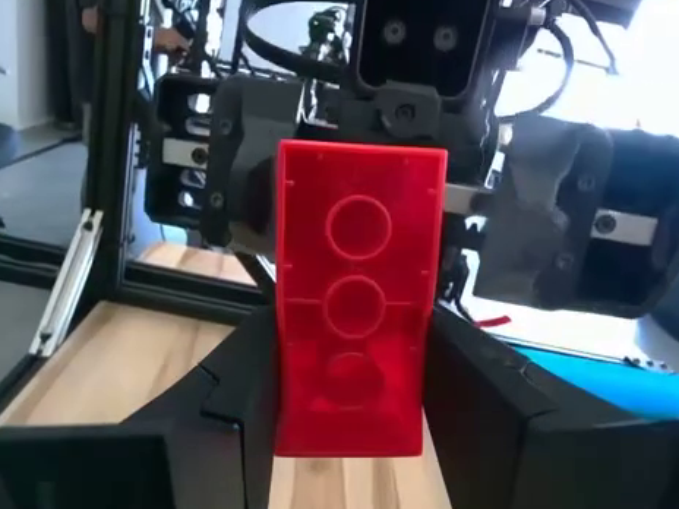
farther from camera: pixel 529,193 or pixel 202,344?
pixel 202,344
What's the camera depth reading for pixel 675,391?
55.1 cm
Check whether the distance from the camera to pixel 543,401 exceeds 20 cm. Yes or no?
no
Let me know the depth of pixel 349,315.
9.3 cm
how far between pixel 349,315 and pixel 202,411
3.8 cm
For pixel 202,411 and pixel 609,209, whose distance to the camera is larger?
pixel 609,209
